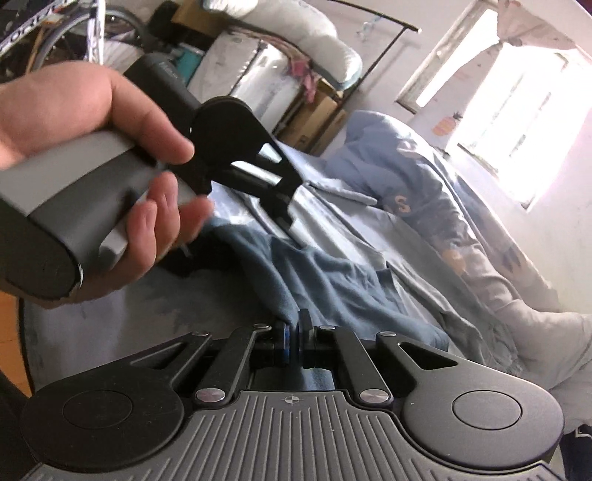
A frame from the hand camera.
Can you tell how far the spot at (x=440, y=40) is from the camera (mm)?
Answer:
~1116 millimeters
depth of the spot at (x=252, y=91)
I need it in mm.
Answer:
~975 millimeters
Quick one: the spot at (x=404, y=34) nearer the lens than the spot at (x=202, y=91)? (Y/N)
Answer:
N
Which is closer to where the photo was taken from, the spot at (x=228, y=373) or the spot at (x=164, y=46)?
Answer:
the spot at (x=228, y=373)
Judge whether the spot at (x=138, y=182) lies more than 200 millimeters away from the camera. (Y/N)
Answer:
N
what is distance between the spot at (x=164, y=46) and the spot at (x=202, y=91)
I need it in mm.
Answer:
~436 millimeters
